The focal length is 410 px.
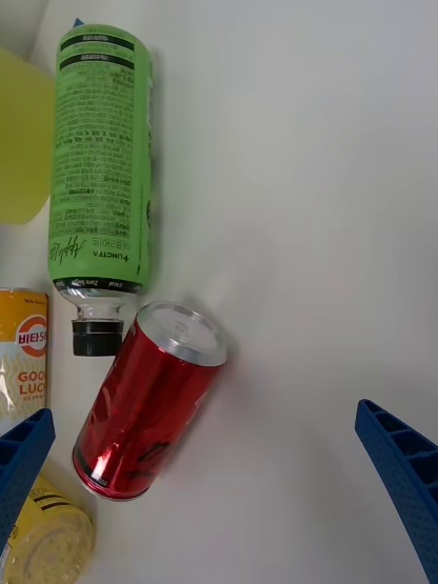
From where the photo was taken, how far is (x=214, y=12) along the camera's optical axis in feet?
0.863

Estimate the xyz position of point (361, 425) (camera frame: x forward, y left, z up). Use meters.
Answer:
(0.141, -0.048, -0.045)

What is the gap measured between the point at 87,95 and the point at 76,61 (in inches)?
0.98

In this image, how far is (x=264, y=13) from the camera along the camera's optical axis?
23.5 centimetres

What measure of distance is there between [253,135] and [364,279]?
10.6cm

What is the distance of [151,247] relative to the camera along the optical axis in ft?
0.926

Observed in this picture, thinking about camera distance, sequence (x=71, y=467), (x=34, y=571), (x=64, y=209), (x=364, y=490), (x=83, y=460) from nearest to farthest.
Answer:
(x=364, y=490) → (x=83, y=460) → (x=64, y=209) → (x=34, y=571) → (x=71, y=467)

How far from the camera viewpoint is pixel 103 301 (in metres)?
0.247

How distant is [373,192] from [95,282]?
15.4 centimetres

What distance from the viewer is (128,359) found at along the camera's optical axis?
0.202m

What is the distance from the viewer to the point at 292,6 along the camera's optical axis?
223 millimetres

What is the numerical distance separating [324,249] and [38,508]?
0.255 meters

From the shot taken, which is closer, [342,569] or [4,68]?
[342,569]

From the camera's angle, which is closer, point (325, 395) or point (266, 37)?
point (325, 395)

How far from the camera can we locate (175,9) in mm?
290

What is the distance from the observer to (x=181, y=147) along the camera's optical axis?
272mm

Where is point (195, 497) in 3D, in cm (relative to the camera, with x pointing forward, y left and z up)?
(23.6, 1.4, -11.9)

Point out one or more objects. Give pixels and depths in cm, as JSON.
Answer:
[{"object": "green bottle", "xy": [102, 168], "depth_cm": 24.1}, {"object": "red can", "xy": [151, 402], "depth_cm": 19.6}, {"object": "yellow bottle", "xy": [44, 538], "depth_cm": 26.6}]
